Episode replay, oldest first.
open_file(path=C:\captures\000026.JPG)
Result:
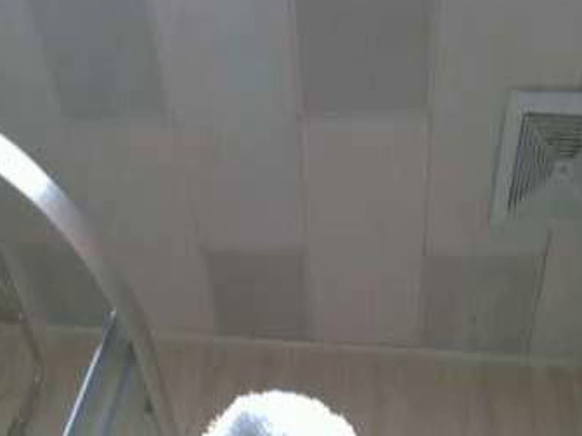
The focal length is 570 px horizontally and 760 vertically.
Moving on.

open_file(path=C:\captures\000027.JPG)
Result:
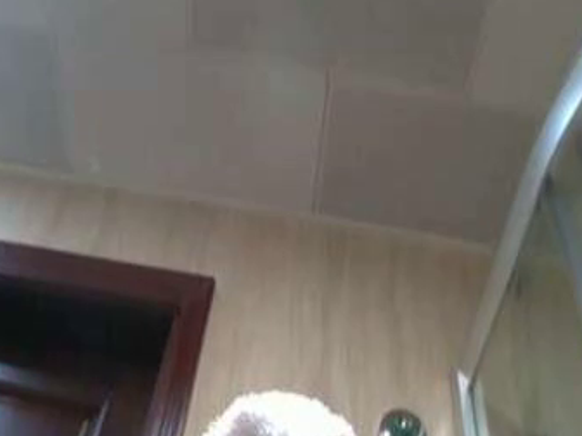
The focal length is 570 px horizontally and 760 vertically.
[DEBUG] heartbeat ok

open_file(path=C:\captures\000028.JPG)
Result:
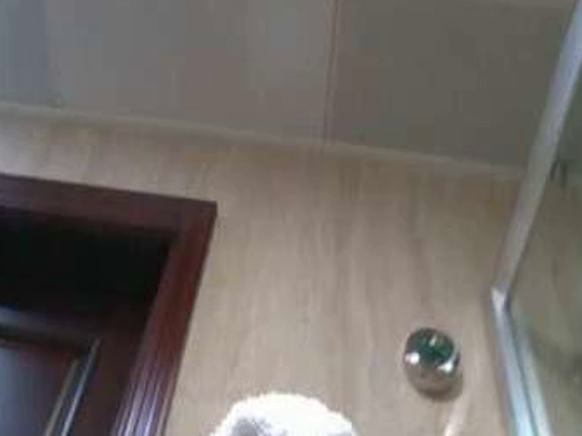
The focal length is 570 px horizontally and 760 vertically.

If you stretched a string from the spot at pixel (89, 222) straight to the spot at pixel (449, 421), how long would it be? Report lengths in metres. roughly 0.71 meters
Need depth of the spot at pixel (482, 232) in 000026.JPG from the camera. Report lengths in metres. roughly 1.45 meters
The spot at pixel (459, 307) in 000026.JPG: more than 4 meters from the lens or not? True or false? false
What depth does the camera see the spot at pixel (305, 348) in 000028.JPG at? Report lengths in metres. roughly 0.93 meters
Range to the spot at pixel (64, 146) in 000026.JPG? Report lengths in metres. roughly 1.53 meters
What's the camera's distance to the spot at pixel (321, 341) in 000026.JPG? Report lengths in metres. roughly 1.72 meters
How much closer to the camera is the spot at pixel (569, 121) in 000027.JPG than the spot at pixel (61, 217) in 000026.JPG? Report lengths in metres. 0.30 meters
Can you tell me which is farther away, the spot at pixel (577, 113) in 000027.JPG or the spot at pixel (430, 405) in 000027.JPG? the spot at pixel (430, 405) in 000027.JPG
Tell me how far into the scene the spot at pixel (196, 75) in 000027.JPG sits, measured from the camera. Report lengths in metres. roughly 1.28 meters
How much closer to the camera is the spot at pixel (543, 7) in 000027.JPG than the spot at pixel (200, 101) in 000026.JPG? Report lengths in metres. 0.24 meters
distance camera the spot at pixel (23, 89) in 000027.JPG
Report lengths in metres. roughly 1.33 meters
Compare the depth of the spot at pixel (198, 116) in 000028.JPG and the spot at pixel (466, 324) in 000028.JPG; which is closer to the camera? the spot at pixel (466, 324) in 000028.JPG
